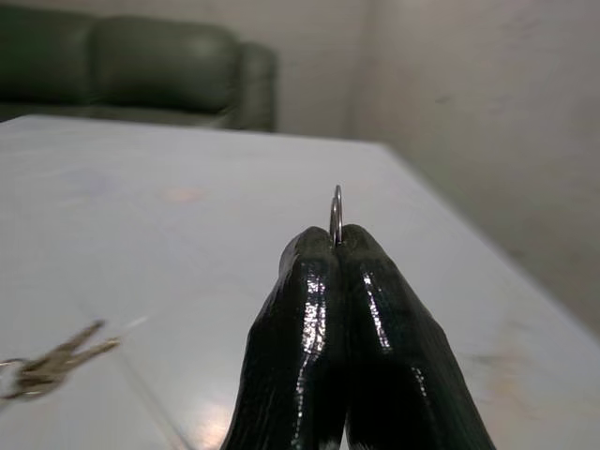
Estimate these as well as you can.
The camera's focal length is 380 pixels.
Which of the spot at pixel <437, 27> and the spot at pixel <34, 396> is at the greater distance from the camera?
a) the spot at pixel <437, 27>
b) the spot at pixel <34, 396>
a) the spot at pixel <437, 27>
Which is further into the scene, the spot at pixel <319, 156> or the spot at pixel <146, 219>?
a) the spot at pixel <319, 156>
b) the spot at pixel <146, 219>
a) the spot at pixel <319, 156>
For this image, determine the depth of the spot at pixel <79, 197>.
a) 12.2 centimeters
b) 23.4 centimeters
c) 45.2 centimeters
c) 45.2 centimeters
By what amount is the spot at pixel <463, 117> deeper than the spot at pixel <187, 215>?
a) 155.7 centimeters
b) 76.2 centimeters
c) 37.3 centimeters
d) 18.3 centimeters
c) 37.3 centimeters
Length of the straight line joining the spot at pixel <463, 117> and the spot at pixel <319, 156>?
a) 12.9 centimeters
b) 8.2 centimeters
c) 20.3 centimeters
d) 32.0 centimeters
d) 32.0 centimeters
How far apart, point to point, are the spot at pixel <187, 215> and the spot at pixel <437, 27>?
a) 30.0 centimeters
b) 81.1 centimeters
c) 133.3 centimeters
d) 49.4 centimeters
b) 81.1 centimeters
